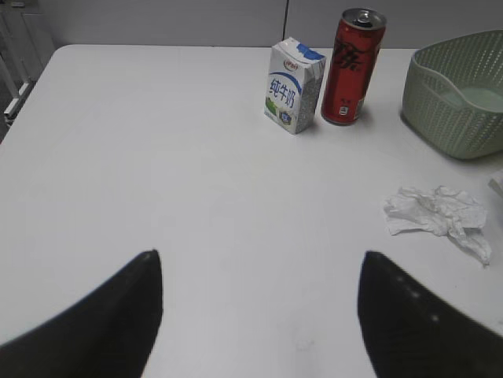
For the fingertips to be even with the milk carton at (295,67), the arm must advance 0.363 meters.
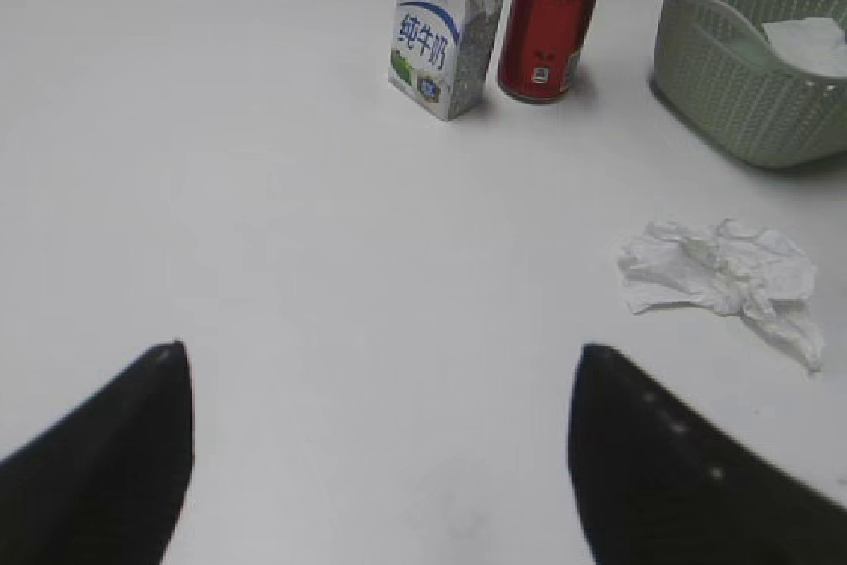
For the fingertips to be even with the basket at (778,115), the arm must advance 0.343 meters.
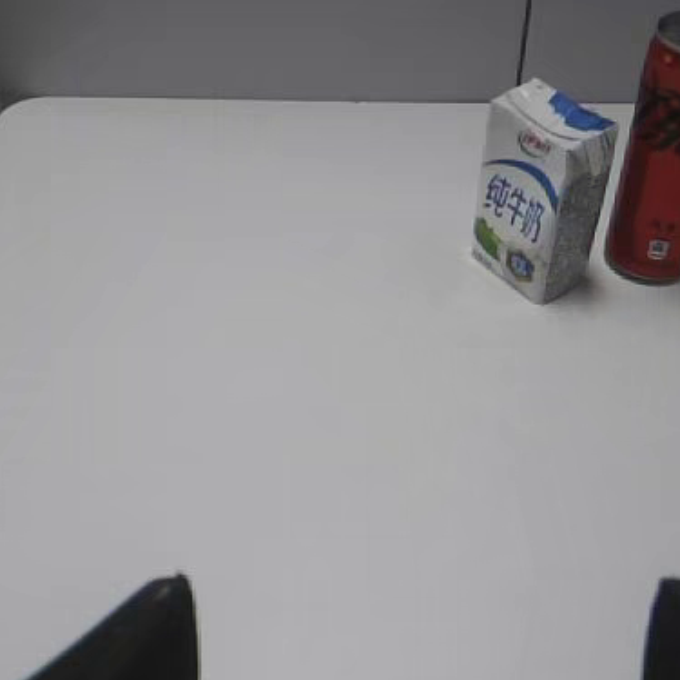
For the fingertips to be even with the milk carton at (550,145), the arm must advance 0.358 meters.
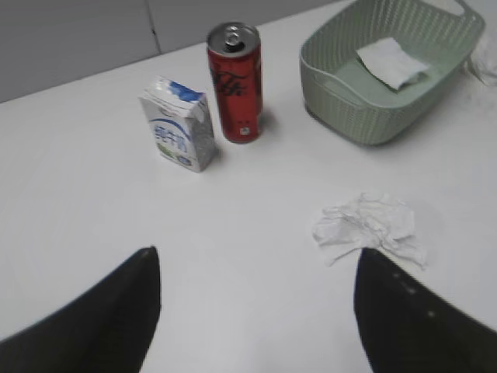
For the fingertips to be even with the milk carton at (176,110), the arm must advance 0.263 meters.
